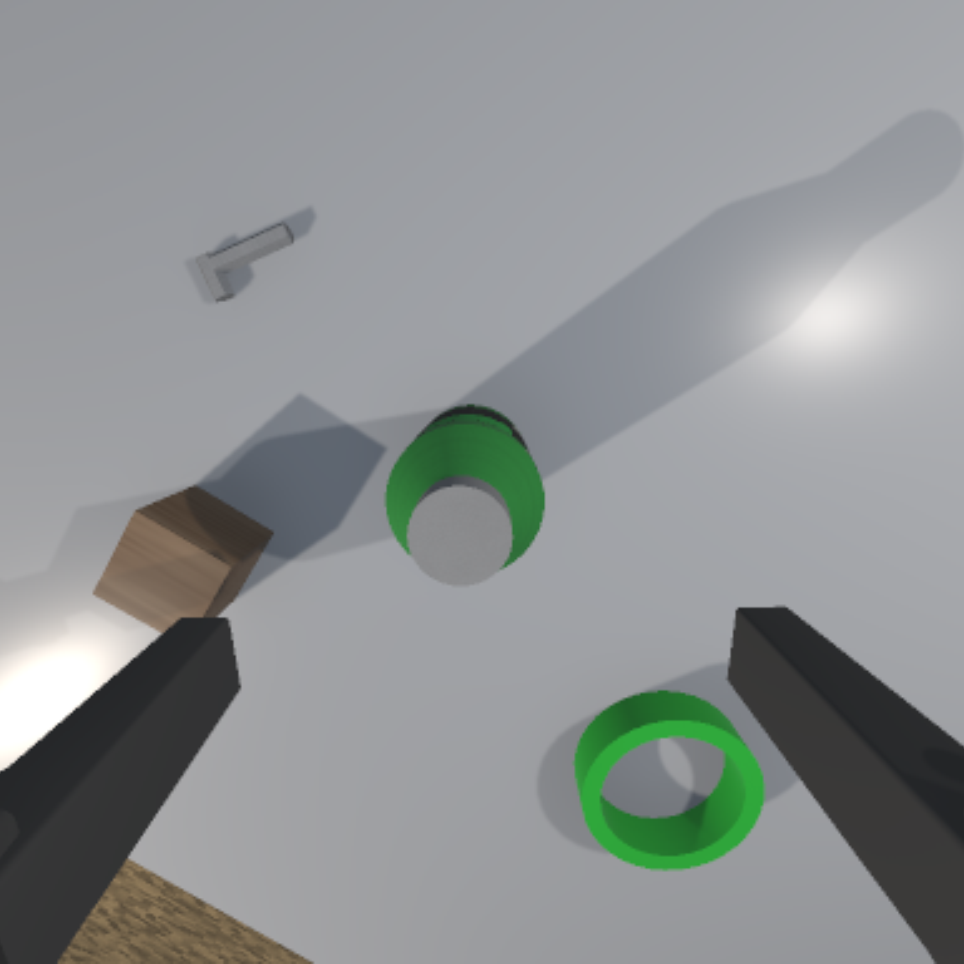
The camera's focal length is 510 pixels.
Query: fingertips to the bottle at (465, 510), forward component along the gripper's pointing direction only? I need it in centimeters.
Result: 5.8 cm in the pointing direction.
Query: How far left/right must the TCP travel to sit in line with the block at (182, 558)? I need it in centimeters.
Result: Roughly 12.9 cm to the left.
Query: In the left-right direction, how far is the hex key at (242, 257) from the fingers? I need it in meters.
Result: 0.106 m to the left, more or less.
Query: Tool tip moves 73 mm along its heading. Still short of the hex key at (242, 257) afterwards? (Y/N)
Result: Y
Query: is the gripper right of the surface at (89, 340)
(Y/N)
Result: Y
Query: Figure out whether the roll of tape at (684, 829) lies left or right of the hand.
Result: That's right.
